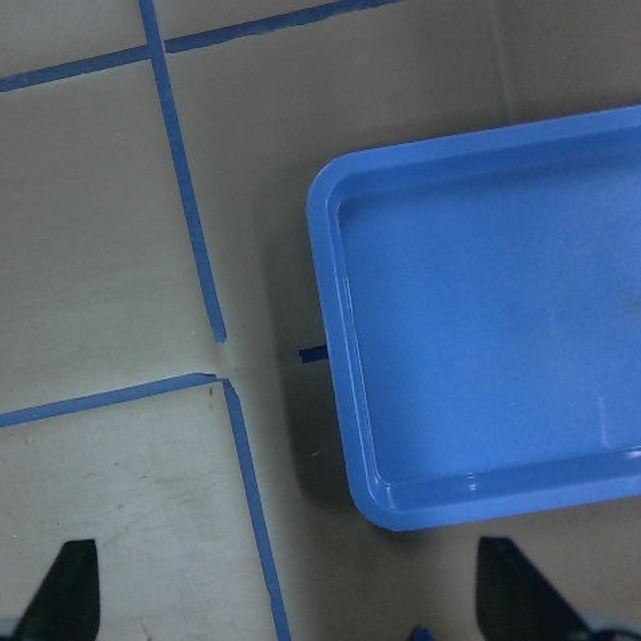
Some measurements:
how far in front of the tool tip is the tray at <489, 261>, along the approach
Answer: 30.0 cm
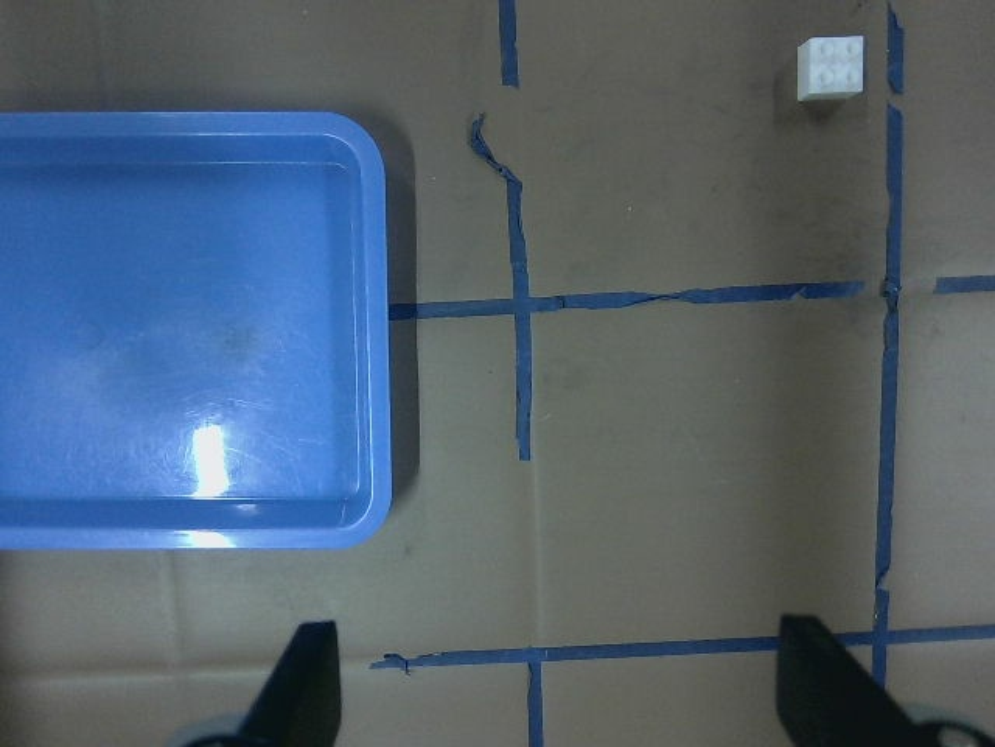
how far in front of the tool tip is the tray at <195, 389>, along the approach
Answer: 31.2 cm
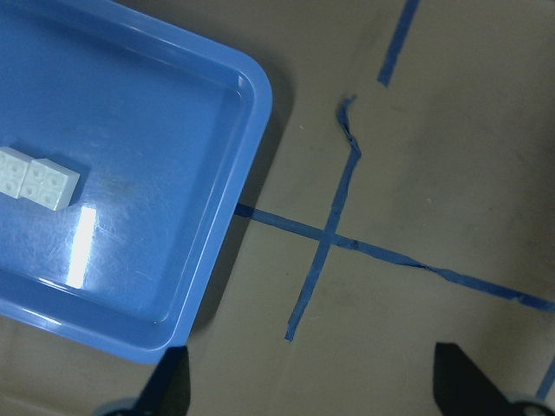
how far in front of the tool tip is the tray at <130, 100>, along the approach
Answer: 18.3 cm
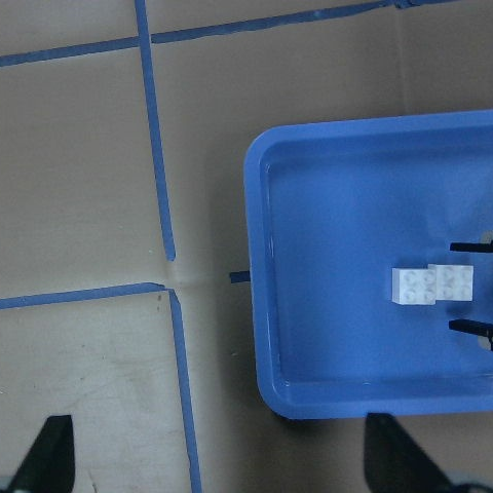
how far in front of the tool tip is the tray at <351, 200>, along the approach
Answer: 30.4 cm
